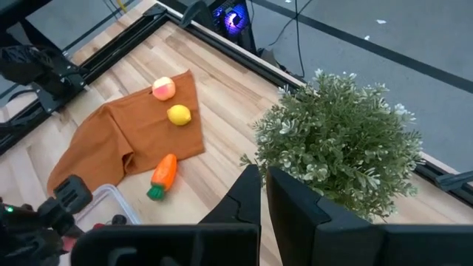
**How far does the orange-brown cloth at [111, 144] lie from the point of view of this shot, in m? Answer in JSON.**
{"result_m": 0.549}

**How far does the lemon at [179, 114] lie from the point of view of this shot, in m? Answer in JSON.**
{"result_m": 0.502}

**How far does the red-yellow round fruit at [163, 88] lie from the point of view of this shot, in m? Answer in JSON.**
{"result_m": 0.546}

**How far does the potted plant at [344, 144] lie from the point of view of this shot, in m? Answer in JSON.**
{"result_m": 0.223}

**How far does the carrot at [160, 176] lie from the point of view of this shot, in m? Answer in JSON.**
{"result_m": 0.446}

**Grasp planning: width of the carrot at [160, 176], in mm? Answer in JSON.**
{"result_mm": 41}

